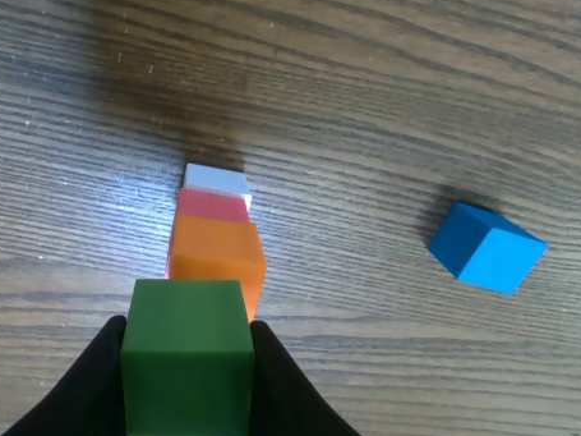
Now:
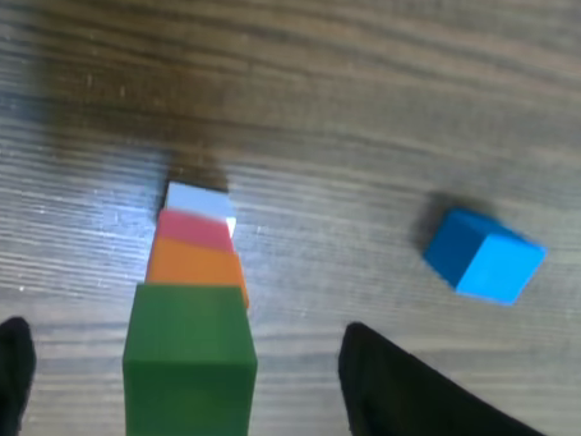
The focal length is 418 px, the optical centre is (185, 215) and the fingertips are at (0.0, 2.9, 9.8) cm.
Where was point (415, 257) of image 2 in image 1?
[420, 246]
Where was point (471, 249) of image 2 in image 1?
[474, 241]
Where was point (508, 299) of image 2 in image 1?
[507, 291]
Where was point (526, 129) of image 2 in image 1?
[536, 128]
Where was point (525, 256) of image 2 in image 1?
[526, 250]
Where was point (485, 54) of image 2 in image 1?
[502, 52]
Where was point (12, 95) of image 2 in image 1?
[44, 68]
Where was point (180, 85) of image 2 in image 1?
[206, 66]
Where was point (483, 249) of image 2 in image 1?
[486, 242]
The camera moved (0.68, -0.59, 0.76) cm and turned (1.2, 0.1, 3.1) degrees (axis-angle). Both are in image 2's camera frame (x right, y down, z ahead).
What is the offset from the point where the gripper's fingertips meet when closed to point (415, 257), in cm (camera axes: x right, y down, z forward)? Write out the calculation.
Same point in image 1: (420, 246)
Lens distortion: small
With the camera's turn undone = (420, 246) rotated by (-1.2, -0.1, -3.1) degrees = (421, 242)
Parallax in y = 242 - 257 = -15 px
Pixels from centre = 242 - 215 = 27 px
Depth = (focal length * move down - pixels from centre * move ahead) / parallax = (418 * (-0.59) - 27 * 0.76) / (-15) = (-246.62 - 20.52) / (-15) = -267.14 / (-15) = 17.8 cm
Right of the camera = (x - centre x) * depth / focal length = (415 - 185) * 17.8 / 418 = 9.8 cm
Down from the camera = (y - centre y) * depth / focal length = (257 - 215) * 17.8 / 418 = 1.8 cm
Offset = (right, down, depth) - fingertips = (9.8, 1.8, 17.8) - (0.0, 2.9, 9.8) = (9.8, -1.1, 8.0) cm
Would the fingertips close on that exact spot? no
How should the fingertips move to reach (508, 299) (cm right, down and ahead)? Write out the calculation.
Same point in image 1: (507, 291)
Lens distortion: small
With the camera's turn undone = (507, 291) rotated by (-1.2, -0.1, -3.1) degrees = (511, 282)
Parallax in y = 282 - 299 = -17 px
Pixels from centre = 282 - 215 = 67 px
Depth = (focal length * move down - pixels from centre * move ahead) / parallax = (418 * (-0.59) - 67 * 0.76) / (-17) = (-246.62 - 50.92) / (-17) = -297.54 / (-17) = 17.5 cm
Right of the camera ≈ 13.7 cm
Down from the camera ≈ 3.6 cm
Offset = (right, down, depth) - fingertips = (13.7, 3.6, 17.5) - (0.0, 2.9, 9.8) = (13.7, 0.7, 7.7) cm
Would the fingertips close on that exact spot? no
